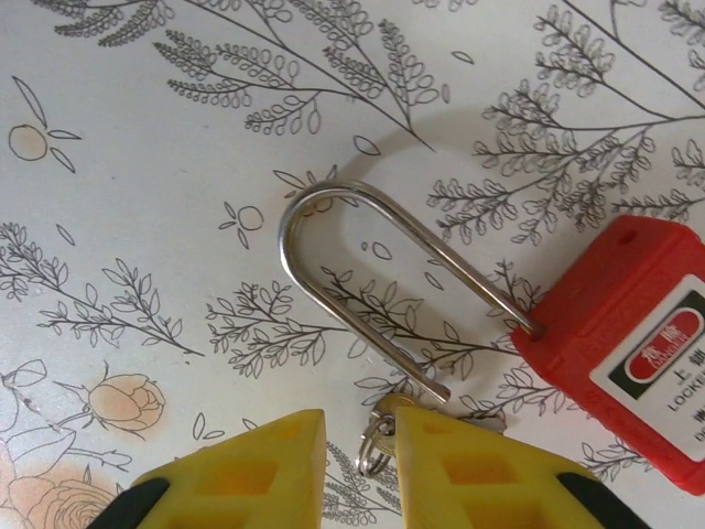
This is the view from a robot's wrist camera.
Operator: Depth estimate for the desk near (132, 165), please. Reply in plain English.
Robot: Approximately 9.6cm.
Operator: Let me know the depth of the red padlock near (622, 342). Reply in plain English.
Robot: Its depth is about 8.2cm.
Operator: How much distance lies between the red padlock near (622, 342) and the desk near (132, 165), point to point? Reply in plain English.
Robot: Roughly 10.9cm.
Operator: What's nearer the camera in this picture, the spot at (107, 175) or the spot at (416, 467)? Reply in plain English.
Robot: The closer one is the spot at (416, 467).
Operator: How far does the spot at (107, 175) sit from the spot at (98, 420)? Reply in plain English.
Robot: About 6.2cm, straight-line.
Operator: Find the depth of the spot at (628, 147). Reply in plain English.
Robot: That's 9.4cm.
